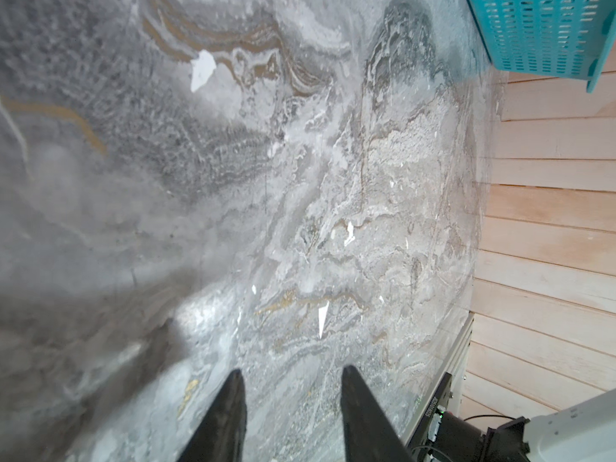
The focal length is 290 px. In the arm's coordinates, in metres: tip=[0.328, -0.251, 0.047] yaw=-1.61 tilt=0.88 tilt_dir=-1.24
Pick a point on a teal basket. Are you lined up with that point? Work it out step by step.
Teal basket: at (549, 12)
Going straight down, the gripper lands at: (228, 343)
Error right in the image ≈ 0.282 m
Error up in the image ≈ 0.183 m
Image right, in the arm's axes = (cos(yaw), sin(yaw)) = (cos(-1.61), sin(-1.61)) = (-0.039, -0.999)
Image up, in the arm's axes = (-sin(yaw), cos(yaw)) = (0.999, -0.039)
Move = error right · image right + error up · image up = 0.282 · (-0.039, -0.999) + 0.183 · (0.999, -0.039) = (0.172, -0.289) m
Goal = tip + move = (0.328, -0.251) + (0.172, -0.289) = (0.500, -0.540) m
Distance to move = √(0.172² + (-0.289)²) = 0.336 m
Lined up (within 0.02 m)? 0.336 ≥ 0.02, so no
